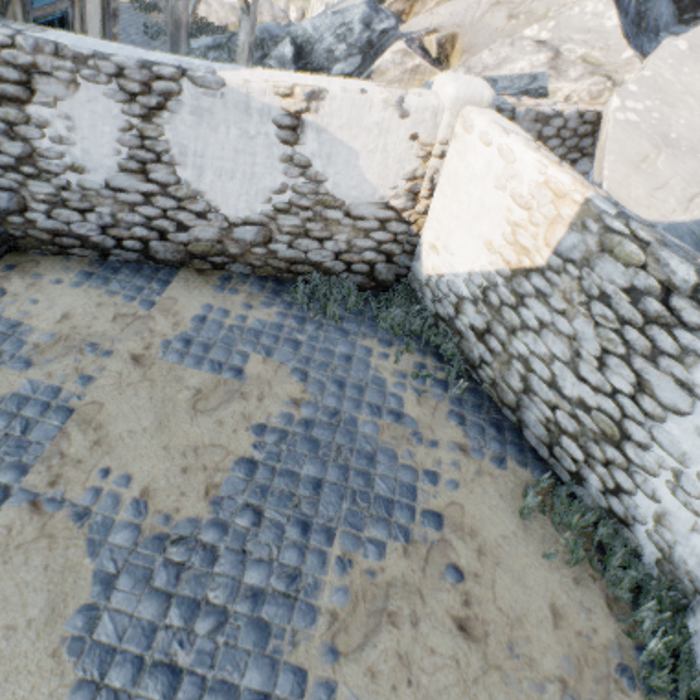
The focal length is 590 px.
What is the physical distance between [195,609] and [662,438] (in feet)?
14.8

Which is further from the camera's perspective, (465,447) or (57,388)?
(465,447)

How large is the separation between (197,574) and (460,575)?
2.44 m

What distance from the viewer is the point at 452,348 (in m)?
8.22

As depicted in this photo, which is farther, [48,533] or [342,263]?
[342,263]

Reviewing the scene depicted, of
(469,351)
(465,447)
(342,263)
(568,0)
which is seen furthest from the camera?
(568,0)

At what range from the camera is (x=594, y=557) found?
620 cm

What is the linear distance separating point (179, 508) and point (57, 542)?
105 centimetres

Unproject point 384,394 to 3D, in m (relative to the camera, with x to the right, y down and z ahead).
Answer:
(0.42, 0.50, 7.48)

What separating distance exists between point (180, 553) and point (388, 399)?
3.02 m

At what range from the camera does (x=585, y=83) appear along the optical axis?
9550mm

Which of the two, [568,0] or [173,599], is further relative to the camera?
[568,0]

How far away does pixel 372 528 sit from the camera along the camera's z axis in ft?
20.0

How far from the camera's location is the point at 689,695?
550cm

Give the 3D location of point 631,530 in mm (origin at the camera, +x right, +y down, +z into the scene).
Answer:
(2869, 1788, 6416)

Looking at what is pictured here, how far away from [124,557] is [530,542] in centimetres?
394

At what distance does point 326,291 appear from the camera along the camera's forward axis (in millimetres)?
8591

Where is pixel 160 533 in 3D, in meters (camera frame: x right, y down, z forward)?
(-1.74, 1.63, 5.59)

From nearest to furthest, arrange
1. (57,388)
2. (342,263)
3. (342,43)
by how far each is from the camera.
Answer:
(57,388) → (342,263) → (342,43)

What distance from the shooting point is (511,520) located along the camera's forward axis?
651 cm

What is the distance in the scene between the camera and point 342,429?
6934 millimetres

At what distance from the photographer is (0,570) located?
5.08m

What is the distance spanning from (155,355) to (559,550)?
4.96 m
